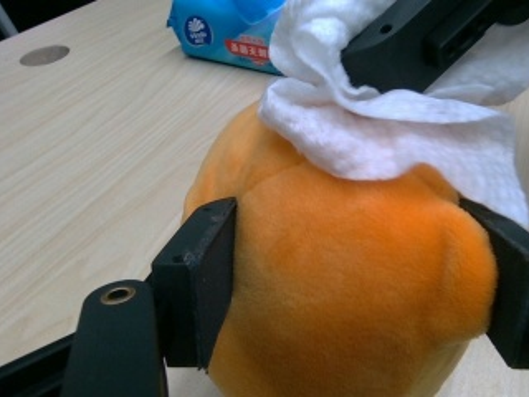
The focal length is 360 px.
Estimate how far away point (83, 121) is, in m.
0.302
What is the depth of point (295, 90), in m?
0.091
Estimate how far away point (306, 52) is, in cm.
8.4
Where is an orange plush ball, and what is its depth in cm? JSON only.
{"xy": [366, 268], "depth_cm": 7.3}
